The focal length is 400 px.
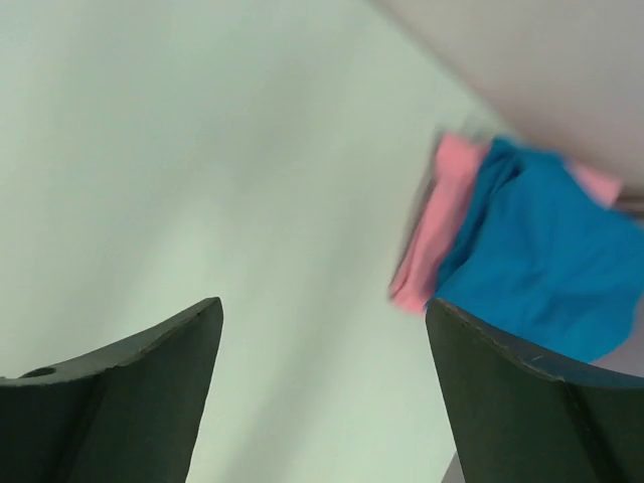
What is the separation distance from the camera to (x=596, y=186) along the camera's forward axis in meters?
0.390

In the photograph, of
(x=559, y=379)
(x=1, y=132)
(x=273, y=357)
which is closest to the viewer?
(x=559, y=379)

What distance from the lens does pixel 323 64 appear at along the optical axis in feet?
1.173

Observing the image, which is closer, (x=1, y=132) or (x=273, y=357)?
(x=1, y=132)

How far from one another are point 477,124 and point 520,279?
17.3cm

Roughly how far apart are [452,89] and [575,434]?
408 millimetres

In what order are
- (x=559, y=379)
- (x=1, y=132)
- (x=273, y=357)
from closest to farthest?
1. (x=559, y=379)
2. (x=1, y=132)
3. (x=273, y=357)

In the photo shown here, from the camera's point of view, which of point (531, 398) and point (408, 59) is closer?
point (531, 398)

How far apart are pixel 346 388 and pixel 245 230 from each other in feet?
0.652

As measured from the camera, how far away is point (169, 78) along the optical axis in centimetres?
31.3

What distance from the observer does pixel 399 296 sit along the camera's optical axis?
401mm

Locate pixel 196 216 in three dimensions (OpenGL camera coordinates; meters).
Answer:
(-0.111, 0.023, -0.336)

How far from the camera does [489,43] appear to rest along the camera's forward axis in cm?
35.0

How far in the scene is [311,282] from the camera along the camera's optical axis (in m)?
0.382

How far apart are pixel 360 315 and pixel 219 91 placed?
0.820ft

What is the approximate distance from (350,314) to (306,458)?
158mm

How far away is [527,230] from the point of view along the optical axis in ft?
1.240

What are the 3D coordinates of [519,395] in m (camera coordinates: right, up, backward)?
(0.040, -0.031, -0.080)

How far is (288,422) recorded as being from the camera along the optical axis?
394 millimetres

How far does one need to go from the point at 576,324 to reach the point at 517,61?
0.259 metres

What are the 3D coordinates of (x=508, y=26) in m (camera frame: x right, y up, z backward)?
(0.150, 0.180, -0.321)

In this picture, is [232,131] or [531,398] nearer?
[531,398]

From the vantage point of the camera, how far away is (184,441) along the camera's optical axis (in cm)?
11.0
